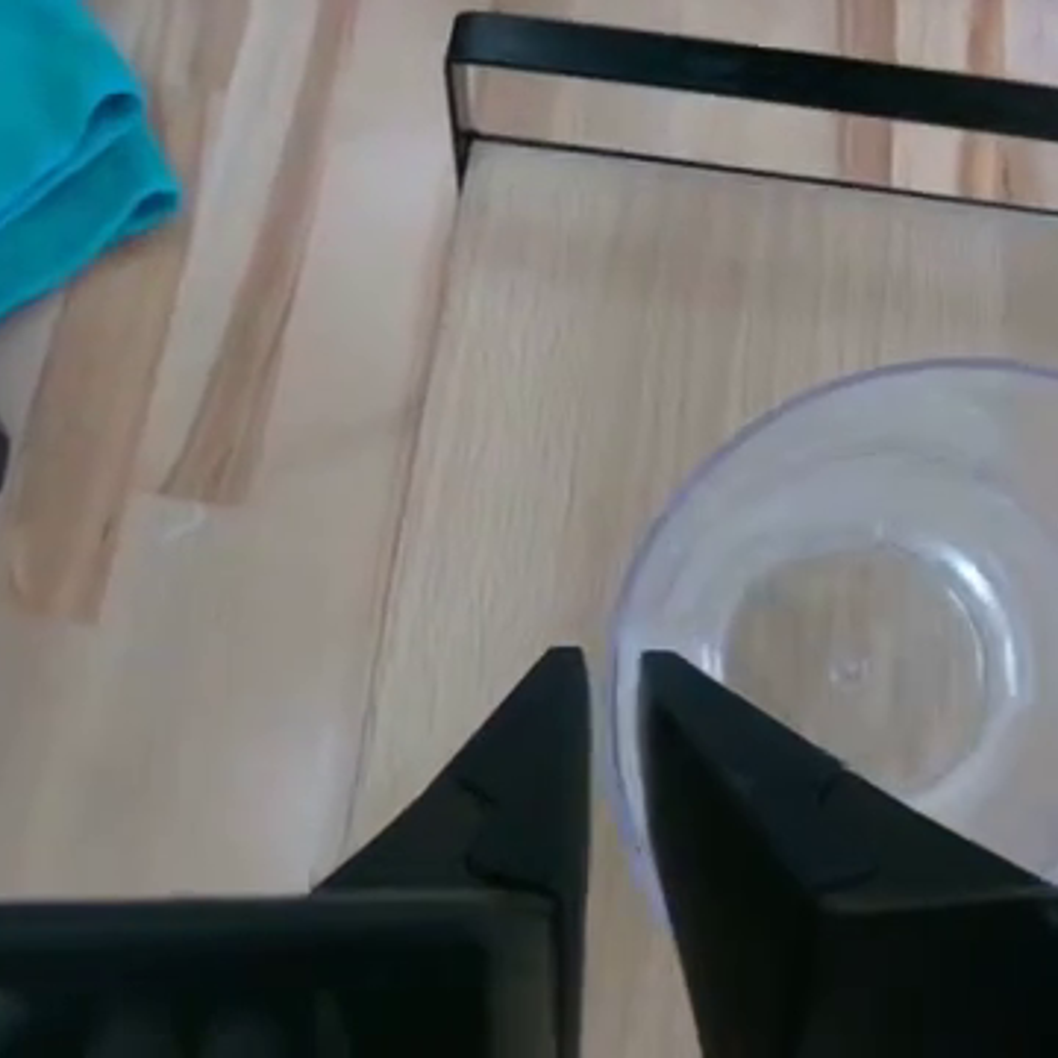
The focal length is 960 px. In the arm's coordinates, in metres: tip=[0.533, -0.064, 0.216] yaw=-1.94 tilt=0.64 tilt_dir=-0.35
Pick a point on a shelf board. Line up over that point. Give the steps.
Shelf board: pixel (577, 324)
Where the gripper would land: (605, 736)
Error right in the image ≈ -0.004 m
Error up in the image ≈ 0.083 m
Image right, in the arm's axes = (cos(yaw), sin(yaw)) = (cos(-1.94), sin(-1.94)) = (-0.361, -0.933)
Image up, in the arm's axes = (-sin(yaw), cos(yaw)) = (0.933, -0.361)
Move = error right × image right + error up × image up = -0.004 × (-0.361, -0.933) + 0.083 × (0.933, -0.361) = (0.079, -0.026) m
Goal = tip + move = (0.533, -0.064) + (0.079, -0.026) = (0.612, -0.090) m
Length of the move = √(0.079² + (-0.026)²) = 0.083 m
Already lined up (within 0.02 m)? 0.083 ≥ 0.02, so no
